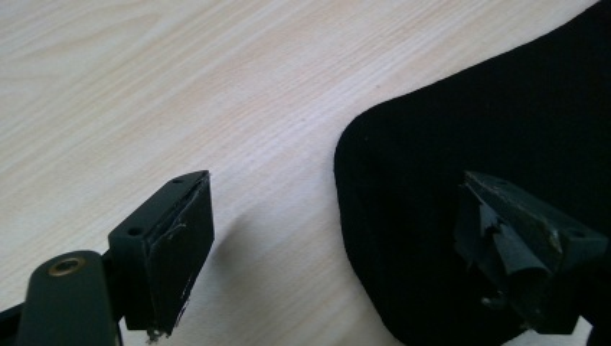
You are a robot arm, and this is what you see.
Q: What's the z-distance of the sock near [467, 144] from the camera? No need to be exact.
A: 12cm
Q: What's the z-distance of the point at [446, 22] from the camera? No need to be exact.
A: 14cm
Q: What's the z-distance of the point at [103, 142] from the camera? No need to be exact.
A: 13cm
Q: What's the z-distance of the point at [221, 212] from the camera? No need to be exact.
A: 11cm
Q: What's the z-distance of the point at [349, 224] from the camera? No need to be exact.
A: 10cm
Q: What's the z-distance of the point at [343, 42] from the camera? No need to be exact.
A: 14cm
